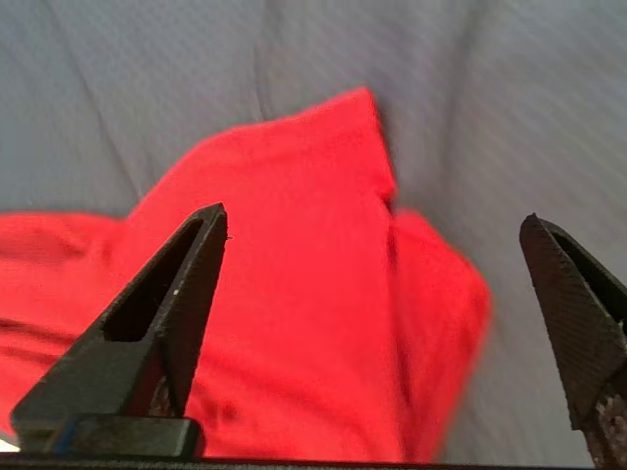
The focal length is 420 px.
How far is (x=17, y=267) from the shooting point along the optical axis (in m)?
0.277

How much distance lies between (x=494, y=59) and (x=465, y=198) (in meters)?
0.066

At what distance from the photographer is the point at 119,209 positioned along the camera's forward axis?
274 millimetres

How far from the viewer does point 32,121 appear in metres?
0.297

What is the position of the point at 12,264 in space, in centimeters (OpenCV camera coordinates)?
(-19.2, 1.9, 27.9)

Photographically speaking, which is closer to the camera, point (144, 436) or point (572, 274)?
point (144, 436)

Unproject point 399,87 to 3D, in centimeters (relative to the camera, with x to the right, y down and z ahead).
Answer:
(4.3, -7.3, 20.7)

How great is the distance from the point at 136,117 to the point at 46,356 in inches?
6.23

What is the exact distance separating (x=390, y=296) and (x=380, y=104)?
96 mm

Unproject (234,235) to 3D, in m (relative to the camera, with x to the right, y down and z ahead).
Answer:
(-0.043, 0.000, 0.235)

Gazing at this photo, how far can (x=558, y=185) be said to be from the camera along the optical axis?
0.589 ft

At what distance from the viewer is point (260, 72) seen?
9.24 inches

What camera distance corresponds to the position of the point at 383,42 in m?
0.209

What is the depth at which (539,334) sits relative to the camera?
182 mm

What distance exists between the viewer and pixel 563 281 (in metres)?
0.093

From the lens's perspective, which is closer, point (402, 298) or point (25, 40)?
point (402, 298)

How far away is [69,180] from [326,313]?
7.81 inches

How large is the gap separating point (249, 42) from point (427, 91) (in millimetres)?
104

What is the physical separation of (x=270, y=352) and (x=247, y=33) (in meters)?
0.175

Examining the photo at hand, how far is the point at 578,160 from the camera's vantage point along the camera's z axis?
0.578ft

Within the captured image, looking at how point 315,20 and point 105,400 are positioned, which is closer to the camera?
point 105,400

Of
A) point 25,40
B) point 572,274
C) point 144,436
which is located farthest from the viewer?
point 25,40

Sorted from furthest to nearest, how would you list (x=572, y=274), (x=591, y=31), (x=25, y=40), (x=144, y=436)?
(x=25, y=40), (x=591, y=31), (x=572, y=274), (x=144, y=436)
